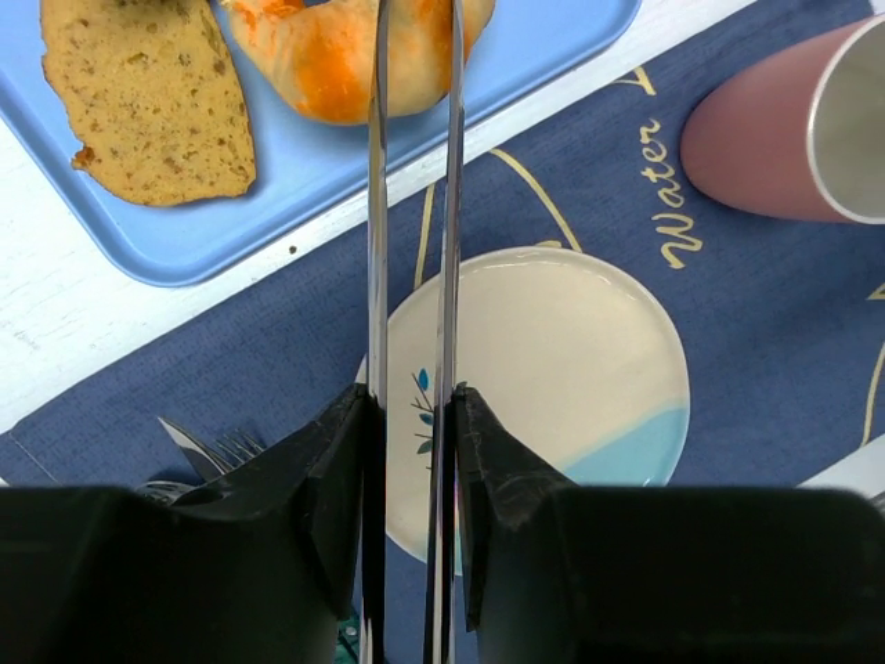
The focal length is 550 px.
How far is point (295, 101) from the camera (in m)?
0.23
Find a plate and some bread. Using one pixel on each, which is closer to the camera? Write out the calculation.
Plate: pixel (570, 349), depth ≈ 31.8 cm
Bread: pixel (140, 69), depth ≈ 23.5 cm
Compare the depths: 23.5 < 31.8
Answer: bread
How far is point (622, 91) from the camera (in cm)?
28.8
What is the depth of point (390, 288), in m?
0.29
